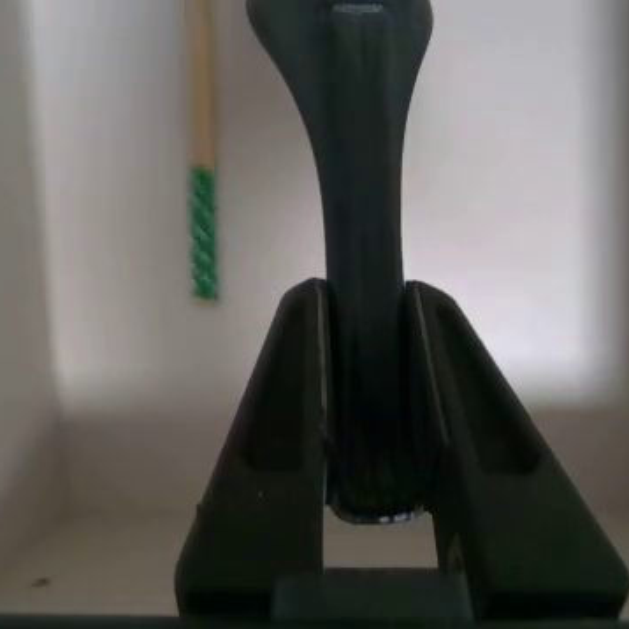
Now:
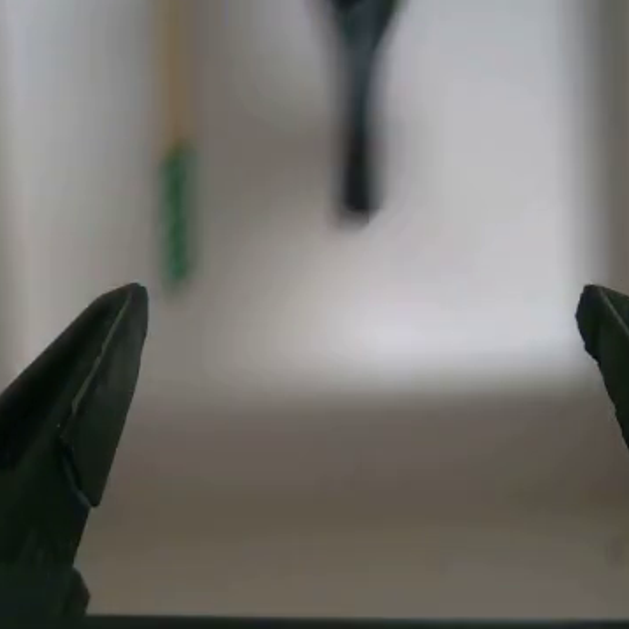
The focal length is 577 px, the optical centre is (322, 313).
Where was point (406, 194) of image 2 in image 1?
[433, 200]
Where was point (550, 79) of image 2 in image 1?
[580, 91]
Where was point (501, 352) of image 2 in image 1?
[518, 356]
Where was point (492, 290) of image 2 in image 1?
[513, 296]
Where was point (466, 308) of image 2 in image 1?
[486, 312]
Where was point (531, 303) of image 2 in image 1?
[550, 309]
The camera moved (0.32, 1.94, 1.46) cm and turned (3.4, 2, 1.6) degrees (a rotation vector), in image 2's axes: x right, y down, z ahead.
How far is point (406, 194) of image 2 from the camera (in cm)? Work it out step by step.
In image 1: (433, 200)
Lens distortion: small
Without the rotation = (433, 200) rotated by (-3.4, -2, -1.6) degrees = (409, 233)
Disparity in y = 233 - 194 = 39 px
Pixels from centre = 233 - 313 = -80 px
Depth = (focal length · move down - pixels from centre · move ahead) / disparity = (577 · 1.94 - (-80) · 1.46) / 39 = (1119.38 - (-116.8)) / 39 = 1236.18 / 39 = 31.7 cm
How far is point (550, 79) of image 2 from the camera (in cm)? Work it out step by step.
In image 1: (580, 91)
Lens distortion: small
Without the rotation = (580, 91) rotated by (-3.4, -2, -1.6) degrees = (546, 126)
Disparity in y = 126 - 79 = 47 px
Pixels from centre = 126 - 313 = -187 px
Depth = (focal length · move down - pixels from centre · move ahead) / disparity = (577 · 1.94 - (-187) · 1.46) / 47 = (1119.38 - (-273.02)) / 47 = 1392.4 / 47 = 29.6 cm
